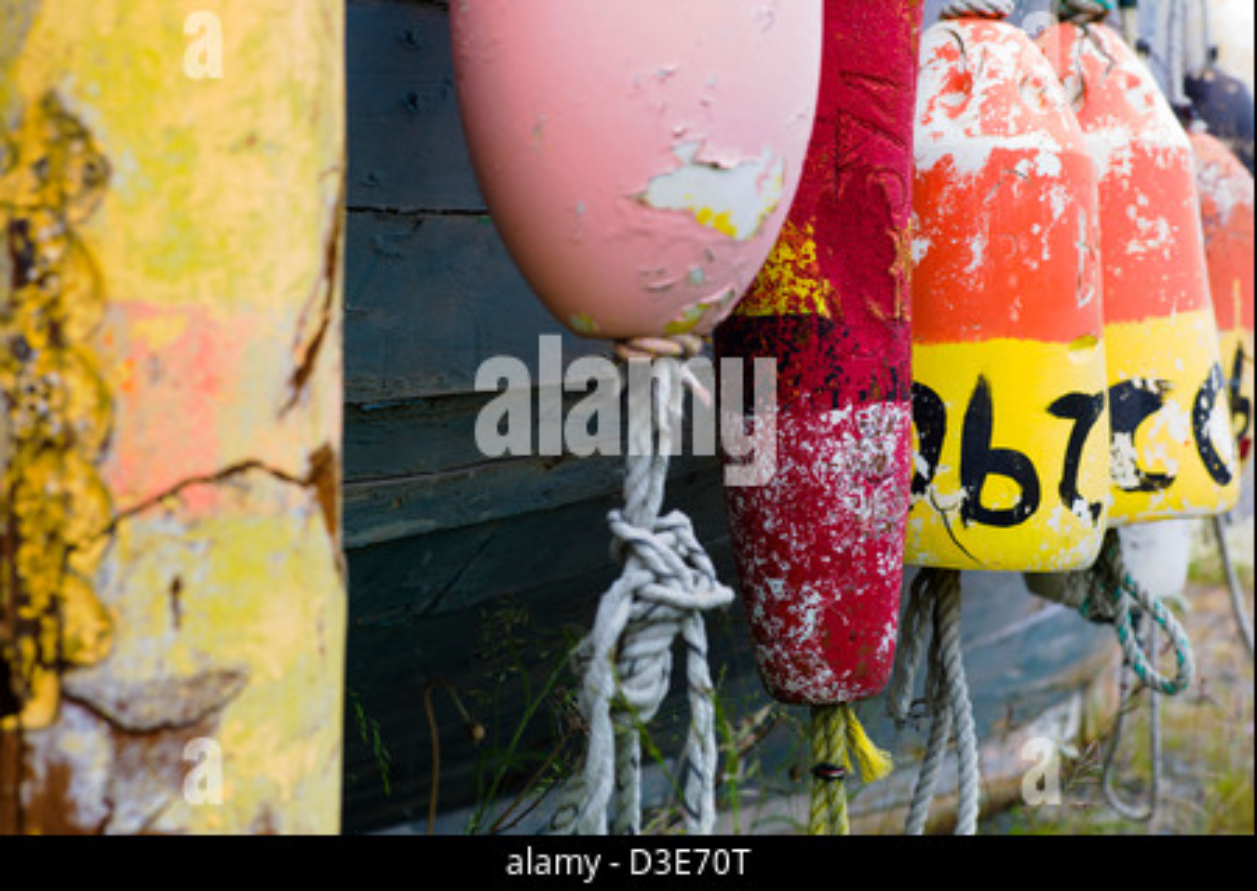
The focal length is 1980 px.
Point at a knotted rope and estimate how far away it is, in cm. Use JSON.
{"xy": [646, 632], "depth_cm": 107.7}
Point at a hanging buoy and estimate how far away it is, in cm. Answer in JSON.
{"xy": [1006, 311], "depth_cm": 132.7}
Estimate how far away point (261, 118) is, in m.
0.97
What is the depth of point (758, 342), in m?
1.23
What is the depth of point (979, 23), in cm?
139.2
